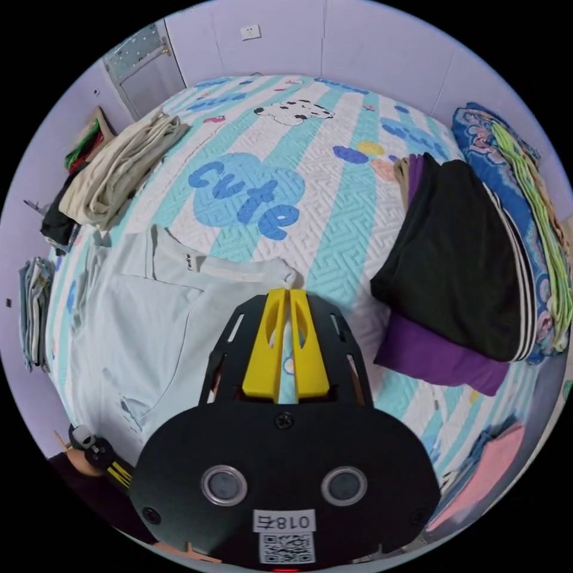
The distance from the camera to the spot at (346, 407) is 47 millimetres.
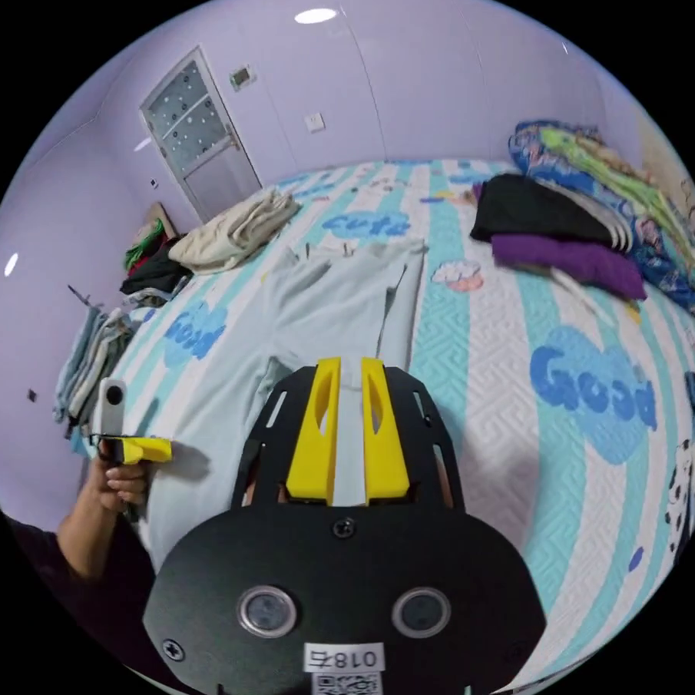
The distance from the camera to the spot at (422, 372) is 224 millimetres.
